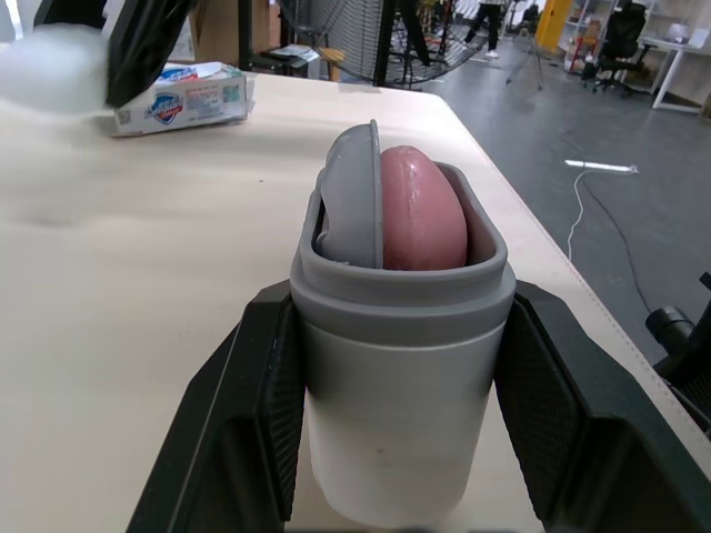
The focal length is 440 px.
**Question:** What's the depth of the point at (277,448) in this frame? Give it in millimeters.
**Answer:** 64

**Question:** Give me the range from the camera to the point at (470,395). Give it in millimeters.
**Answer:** 82

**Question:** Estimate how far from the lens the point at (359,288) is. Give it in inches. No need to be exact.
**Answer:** 3

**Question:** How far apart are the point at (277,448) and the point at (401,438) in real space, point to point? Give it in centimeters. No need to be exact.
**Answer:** 3

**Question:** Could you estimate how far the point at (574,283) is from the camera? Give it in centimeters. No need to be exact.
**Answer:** 25

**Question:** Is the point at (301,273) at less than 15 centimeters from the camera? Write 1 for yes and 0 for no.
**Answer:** 1

